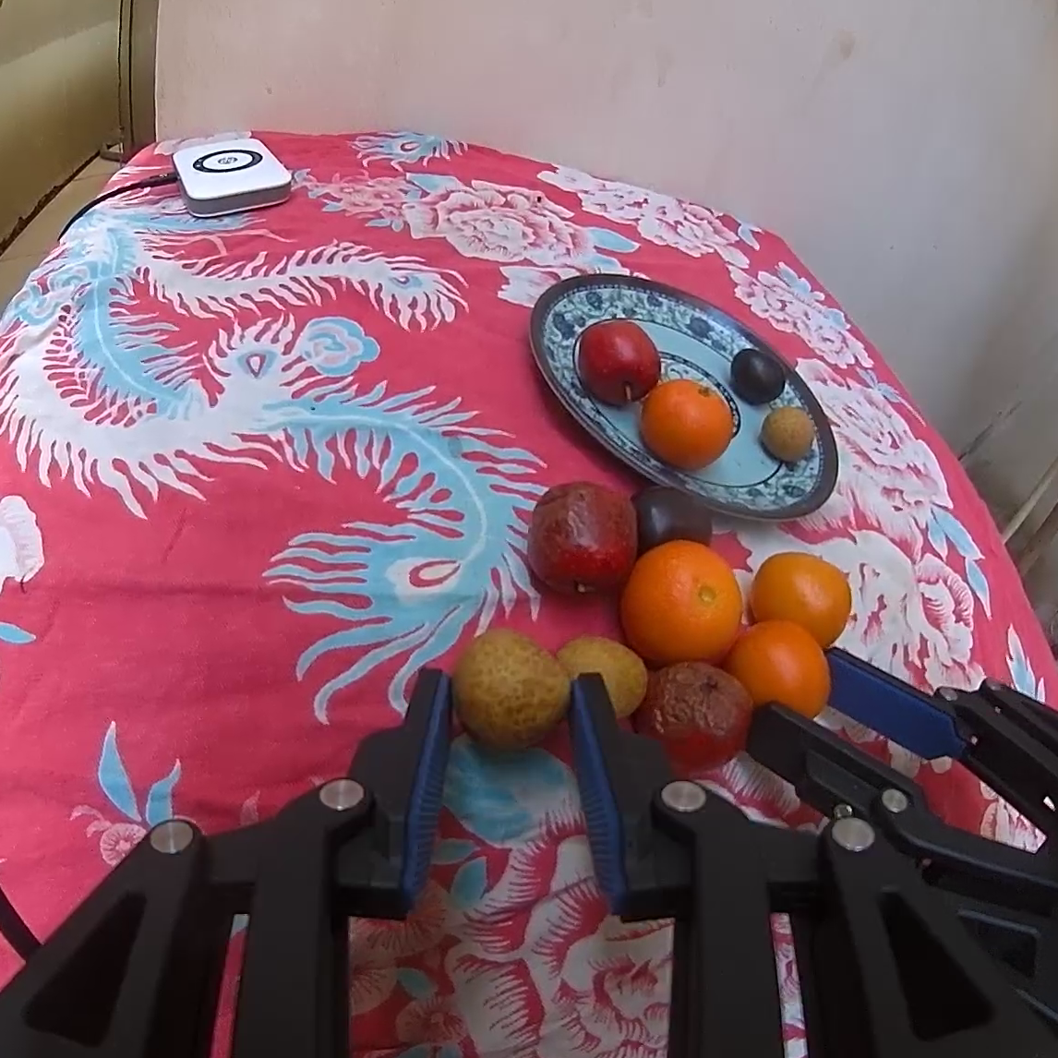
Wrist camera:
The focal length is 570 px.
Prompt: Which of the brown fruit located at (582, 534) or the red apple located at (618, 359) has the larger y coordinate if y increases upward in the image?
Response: the red apple

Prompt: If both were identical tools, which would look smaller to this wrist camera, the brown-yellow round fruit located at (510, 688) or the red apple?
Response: the red apple

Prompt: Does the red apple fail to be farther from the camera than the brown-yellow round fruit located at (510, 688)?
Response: no

